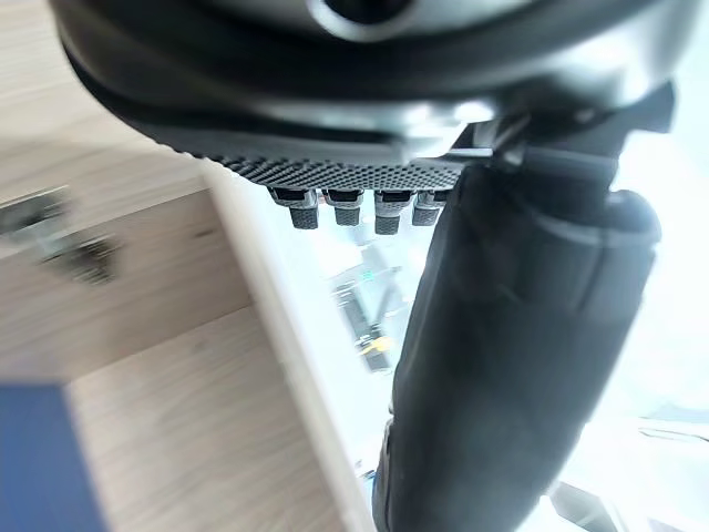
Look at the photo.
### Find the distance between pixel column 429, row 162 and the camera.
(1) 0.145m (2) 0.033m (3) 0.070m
(3) 0.070m

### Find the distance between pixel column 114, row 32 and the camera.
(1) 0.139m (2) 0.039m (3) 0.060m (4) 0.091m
(2) 0.039m

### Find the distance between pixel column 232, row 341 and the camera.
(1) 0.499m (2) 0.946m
(1) 0.499m

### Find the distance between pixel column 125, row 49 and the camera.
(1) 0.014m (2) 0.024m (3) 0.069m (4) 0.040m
(4) 0.040m

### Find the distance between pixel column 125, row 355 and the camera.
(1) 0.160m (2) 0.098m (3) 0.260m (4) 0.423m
(4) 0.423m

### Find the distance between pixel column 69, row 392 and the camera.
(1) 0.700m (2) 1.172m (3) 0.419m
(3) 0.419m

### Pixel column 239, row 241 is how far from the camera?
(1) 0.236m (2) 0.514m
(1) 0.236m

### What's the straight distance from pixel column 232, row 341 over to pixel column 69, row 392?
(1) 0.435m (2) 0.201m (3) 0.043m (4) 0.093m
(2) 0.201m

